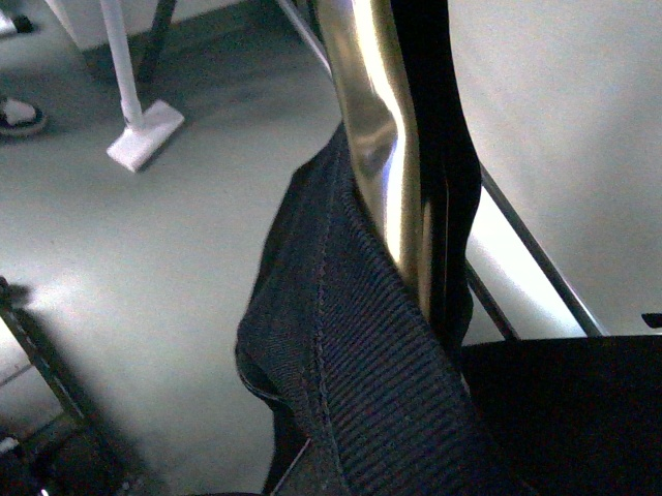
Prompt: Where in the image do you see the white-footed pole, and how far from the camera (in inches)?
Response: column 145, row 134, 46.7 in

